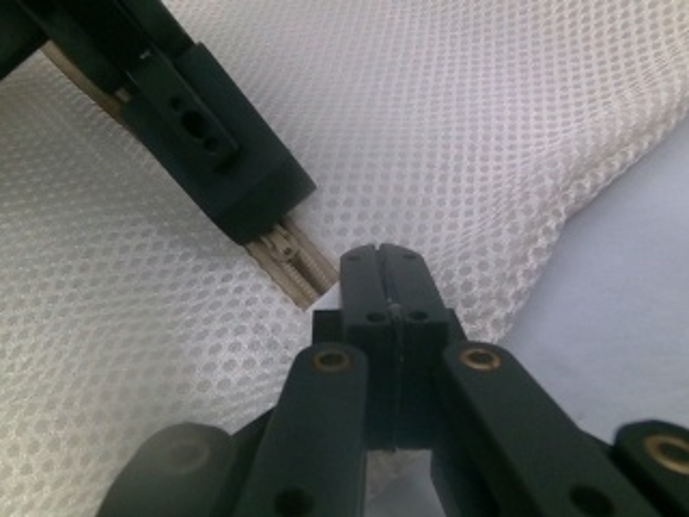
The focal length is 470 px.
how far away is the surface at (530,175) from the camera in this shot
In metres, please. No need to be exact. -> ~0.12 m
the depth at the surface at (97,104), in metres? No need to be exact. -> ~0.15 m
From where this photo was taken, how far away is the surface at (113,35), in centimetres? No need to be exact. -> ~10 cm
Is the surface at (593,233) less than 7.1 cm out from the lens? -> nope
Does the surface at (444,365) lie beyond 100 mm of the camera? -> nope
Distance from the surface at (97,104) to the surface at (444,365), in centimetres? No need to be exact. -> ~14 cm
